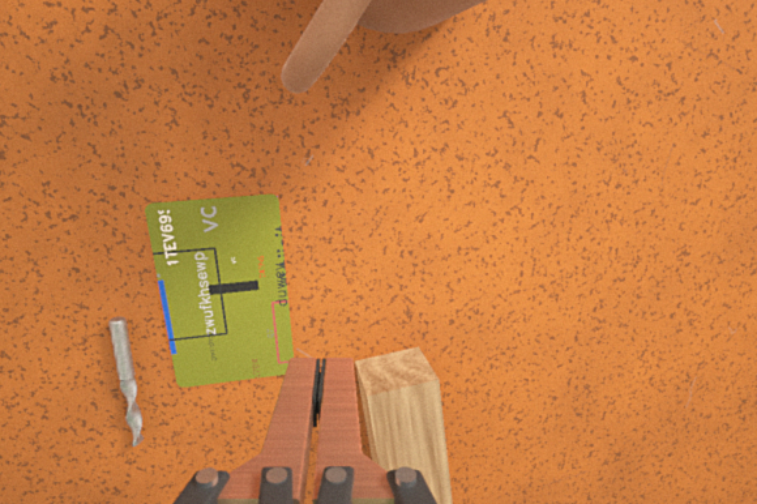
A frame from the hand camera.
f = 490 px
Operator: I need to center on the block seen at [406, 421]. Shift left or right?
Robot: right
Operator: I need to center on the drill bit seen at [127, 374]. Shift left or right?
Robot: left
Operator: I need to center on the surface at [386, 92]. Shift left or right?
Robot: right
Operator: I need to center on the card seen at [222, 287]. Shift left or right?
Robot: left
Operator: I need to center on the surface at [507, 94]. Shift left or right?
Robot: right
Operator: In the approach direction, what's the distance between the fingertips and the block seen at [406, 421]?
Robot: Around 0.042 metres forward.
